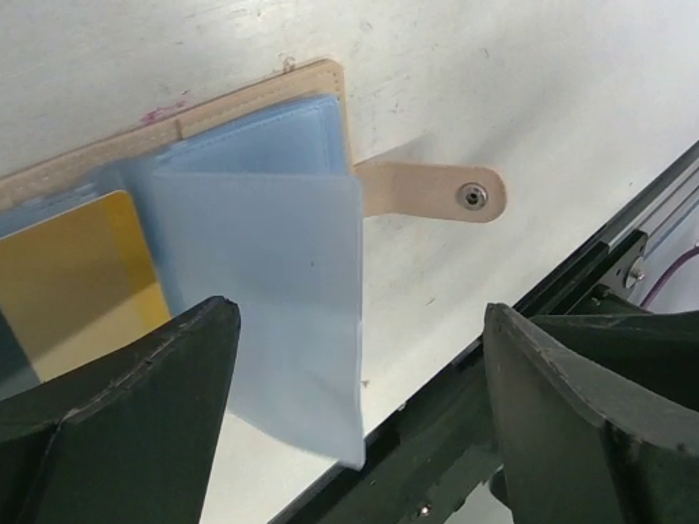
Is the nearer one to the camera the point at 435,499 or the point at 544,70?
the point at 544,70

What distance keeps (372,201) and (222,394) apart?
10.6 centimetres

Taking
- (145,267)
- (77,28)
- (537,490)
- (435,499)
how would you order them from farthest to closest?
(435,499), (145,267), (77,28), (537,490)

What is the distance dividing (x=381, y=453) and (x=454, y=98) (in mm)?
192

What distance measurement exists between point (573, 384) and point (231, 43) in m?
0.12

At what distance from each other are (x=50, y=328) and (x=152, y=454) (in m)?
0.07

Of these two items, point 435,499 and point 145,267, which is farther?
point 435,499

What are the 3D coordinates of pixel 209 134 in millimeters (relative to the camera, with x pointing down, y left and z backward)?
(-35, 38, -162)

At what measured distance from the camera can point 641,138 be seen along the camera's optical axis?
405mm

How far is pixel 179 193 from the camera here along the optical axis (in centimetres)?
15.7

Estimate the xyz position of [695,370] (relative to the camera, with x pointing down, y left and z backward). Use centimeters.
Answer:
(2.9, -9.2, -15.3)

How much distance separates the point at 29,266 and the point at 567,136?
0.28 m

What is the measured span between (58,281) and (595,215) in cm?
34.9

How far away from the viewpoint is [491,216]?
207 mm

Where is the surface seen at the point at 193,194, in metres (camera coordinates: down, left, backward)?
(-0.018, 0.040, -0.155)

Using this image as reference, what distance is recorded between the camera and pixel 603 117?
34.4 centimetres

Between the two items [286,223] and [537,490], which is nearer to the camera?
[537,490]

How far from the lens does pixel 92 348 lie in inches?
6.25

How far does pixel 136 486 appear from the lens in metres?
0.09

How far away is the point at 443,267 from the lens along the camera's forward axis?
28.8 cm

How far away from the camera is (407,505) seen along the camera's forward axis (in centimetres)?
37.0

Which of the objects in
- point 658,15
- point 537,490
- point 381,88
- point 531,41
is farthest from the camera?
point 658,15

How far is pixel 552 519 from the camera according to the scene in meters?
0.09
